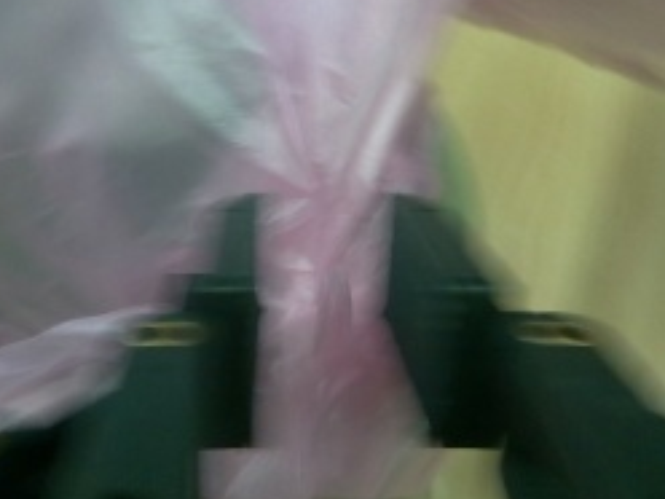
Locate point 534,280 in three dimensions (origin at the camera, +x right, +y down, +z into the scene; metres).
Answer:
(0.112, 0.017, 0.336)

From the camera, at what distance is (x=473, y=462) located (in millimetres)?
292

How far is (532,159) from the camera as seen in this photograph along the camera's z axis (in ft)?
1.242

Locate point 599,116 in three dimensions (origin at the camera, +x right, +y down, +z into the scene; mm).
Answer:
(169, -85, 385)

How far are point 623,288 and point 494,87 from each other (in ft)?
0.561

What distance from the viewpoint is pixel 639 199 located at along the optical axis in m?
0.348

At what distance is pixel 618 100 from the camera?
1.273 feet

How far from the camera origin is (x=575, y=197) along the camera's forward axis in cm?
35.8

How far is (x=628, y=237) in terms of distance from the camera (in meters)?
0.337

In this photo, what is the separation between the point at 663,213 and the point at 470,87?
0.504ft

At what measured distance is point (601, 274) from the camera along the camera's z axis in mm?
329

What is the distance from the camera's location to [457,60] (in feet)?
1.452

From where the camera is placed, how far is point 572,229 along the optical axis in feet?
1.138

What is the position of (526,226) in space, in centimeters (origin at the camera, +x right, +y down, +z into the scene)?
(11.3, -1.4, 35.5)
